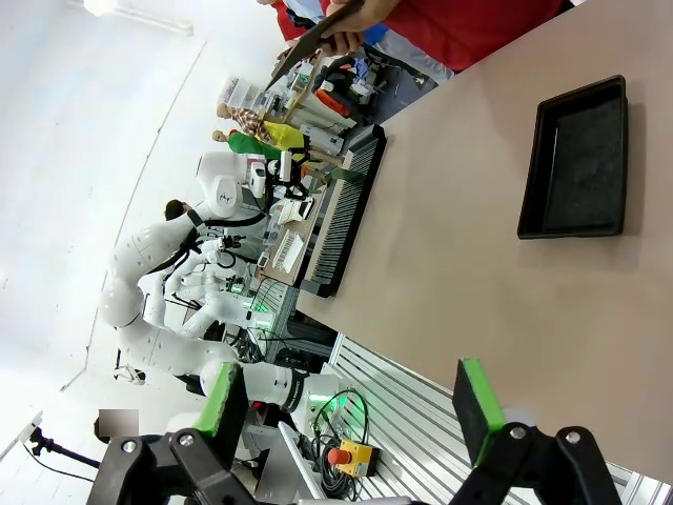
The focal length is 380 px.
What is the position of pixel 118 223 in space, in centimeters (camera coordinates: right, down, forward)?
(-308.5, -52.3, 469.4)

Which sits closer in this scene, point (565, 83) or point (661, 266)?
point (661, 266)

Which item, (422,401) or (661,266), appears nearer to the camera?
(661,266)

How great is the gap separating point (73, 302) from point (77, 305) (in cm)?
8.0

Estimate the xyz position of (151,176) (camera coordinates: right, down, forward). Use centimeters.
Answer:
(-260.8, -118.4, 478.9)

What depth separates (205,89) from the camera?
4880 millimetres

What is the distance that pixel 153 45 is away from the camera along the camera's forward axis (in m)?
4.396

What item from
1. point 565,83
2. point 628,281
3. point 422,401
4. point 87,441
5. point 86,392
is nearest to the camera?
point 628,281

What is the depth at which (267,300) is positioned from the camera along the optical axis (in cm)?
252.6

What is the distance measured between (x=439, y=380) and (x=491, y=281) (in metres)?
0.150

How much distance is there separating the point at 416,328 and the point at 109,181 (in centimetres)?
529.8

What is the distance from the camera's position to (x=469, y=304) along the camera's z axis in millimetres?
482

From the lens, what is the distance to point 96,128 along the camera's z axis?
14.136 ft

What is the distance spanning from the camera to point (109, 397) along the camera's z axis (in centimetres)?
410.8

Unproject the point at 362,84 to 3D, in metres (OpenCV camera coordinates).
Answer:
(0.275, -2.013, 4.019)

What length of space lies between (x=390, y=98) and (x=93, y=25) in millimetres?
4471

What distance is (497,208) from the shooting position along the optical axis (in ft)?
1.608

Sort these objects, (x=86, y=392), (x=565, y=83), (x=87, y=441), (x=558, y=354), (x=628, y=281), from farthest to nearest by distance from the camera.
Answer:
(x=86, y=392) → (x=87, y=441) → (x=565, y=83) → (x=558, y=354) → (x=628, y=281)

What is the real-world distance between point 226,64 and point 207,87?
455mm

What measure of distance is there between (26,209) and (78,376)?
2.457 meters

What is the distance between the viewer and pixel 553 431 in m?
0.293

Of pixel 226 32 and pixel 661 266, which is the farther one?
pixel 226 32

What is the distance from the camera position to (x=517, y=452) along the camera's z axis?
93 millimetres
